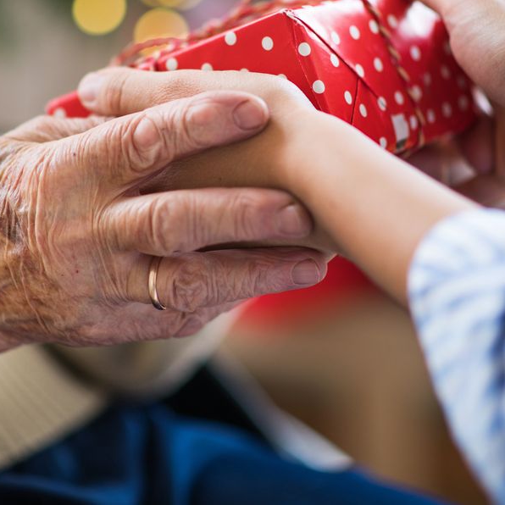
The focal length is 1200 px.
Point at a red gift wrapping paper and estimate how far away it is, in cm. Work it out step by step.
Location: (343, 67)
Edges: (50, 102), (467, 76)
Size in pixels = sqrt((467 - 50)^2 + (102 - 76)^2) = 418 px
Real size ≈ 15.0 cm
Distance from the camera = focal length * real size / size in pixels = 1200 * 15.0 / 418 = 43.1 cm
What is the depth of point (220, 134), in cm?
37.5
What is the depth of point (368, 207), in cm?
34.7
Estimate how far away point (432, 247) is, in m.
0.327
